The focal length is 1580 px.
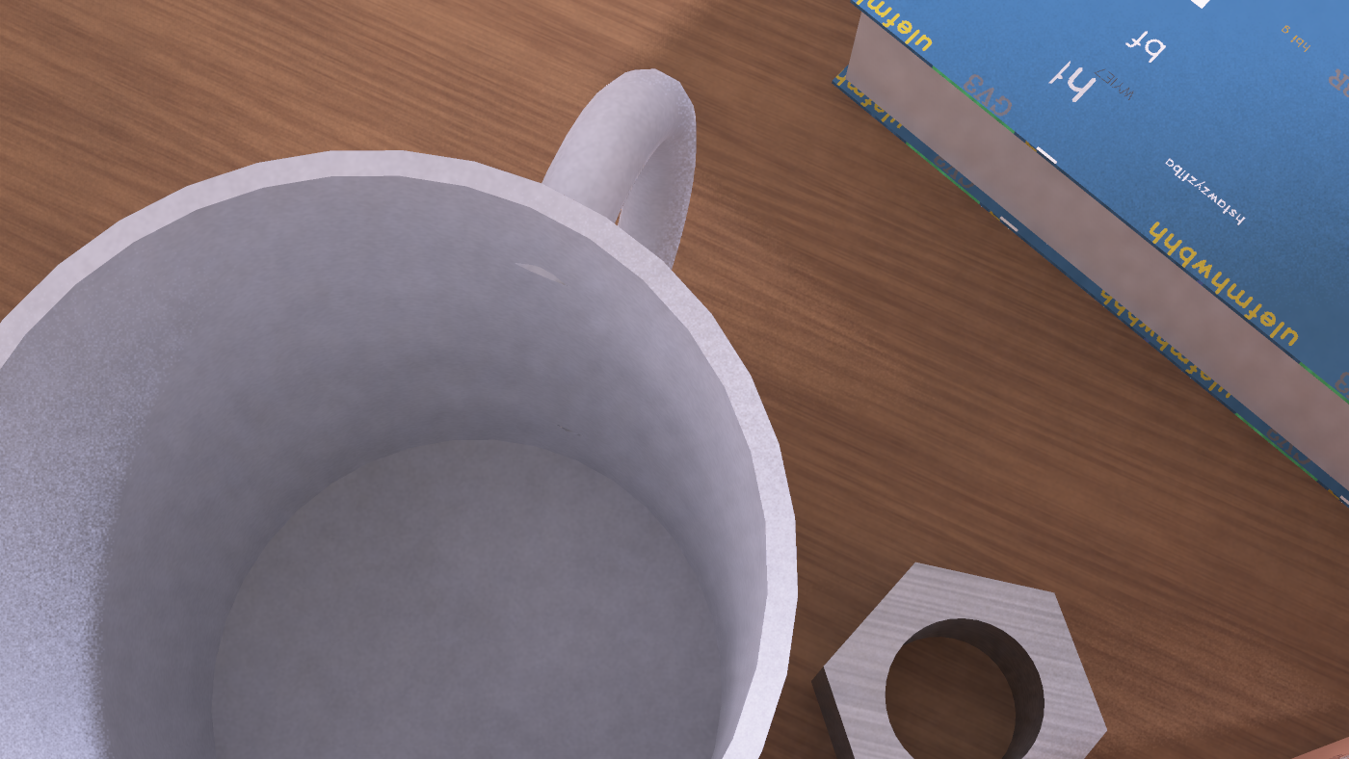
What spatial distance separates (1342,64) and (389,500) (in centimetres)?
17.7

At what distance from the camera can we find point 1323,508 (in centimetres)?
27.5

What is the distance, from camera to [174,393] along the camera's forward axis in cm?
20.1

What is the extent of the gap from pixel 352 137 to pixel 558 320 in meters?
0.109

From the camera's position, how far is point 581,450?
0.861ft

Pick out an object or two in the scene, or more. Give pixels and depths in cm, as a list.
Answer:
- mug (394, 469): 27.1 cm

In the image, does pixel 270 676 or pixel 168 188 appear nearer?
pixel 270 676

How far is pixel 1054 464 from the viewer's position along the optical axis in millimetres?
277

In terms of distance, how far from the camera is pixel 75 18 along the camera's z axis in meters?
0.300

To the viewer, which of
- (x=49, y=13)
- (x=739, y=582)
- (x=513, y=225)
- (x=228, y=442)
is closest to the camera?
(x=513, y=225)

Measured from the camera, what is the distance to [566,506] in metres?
0.269

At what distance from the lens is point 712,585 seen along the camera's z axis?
0.804ft

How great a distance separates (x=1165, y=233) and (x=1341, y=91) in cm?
4.1

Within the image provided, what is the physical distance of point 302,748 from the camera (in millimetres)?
257

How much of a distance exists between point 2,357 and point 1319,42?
0.703 ft

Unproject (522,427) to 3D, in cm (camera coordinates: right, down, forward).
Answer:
(-2.5, 0.8, 26.1)

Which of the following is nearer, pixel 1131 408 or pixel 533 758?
pixel 533 758

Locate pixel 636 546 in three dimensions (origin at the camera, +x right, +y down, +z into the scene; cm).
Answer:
(-0.6, 2.8, 26.7)
